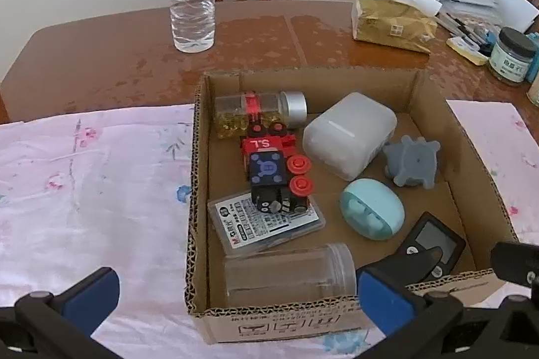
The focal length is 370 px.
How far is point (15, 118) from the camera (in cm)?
44.1
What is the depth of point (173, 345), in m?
0.27
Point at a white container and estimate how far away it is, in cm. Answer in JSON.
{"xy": [355, 128], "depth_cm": 33.1}
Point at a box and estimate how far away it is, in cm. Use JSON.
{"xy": [465, 198], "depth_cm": 30.2}
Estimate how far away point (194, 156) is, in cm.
29.4
